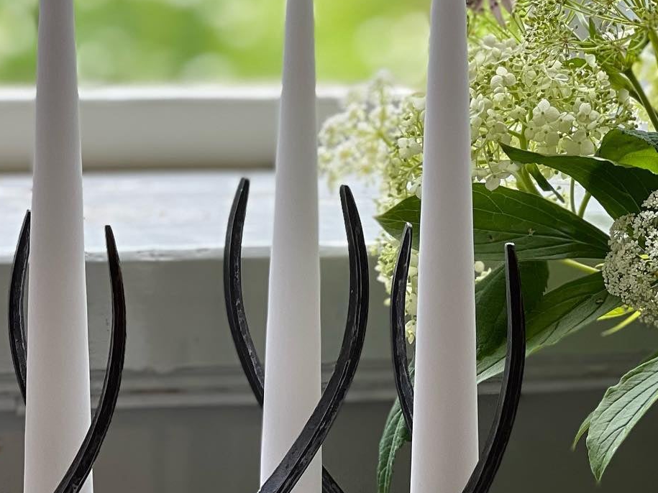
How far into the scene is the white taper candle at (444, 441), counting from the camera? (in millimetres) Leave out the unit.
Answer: 684
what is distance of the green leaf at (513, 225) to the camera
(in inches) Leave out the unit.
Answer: 31.3
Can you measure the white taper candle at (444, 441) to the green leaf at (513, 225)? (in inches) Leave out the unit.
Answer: 5.2
